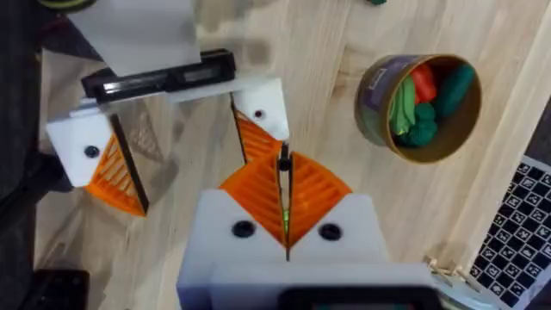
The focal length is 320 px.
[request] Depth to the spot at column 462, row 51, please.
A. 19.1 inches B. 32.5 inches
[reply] A
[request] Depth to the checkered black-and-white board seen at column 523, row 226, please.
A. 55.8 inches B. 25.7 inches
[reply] A
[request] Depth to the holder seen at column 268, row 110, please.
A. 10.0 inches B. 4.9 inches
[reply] A
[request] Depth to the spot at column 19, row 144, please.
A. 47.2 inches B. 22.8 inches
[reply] A
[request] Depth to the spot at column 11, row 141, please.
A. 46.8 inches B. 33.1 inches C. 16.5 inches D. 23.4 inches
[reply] A
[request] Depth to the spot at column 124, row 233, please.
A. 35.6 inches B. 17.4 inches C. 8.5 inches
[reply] B
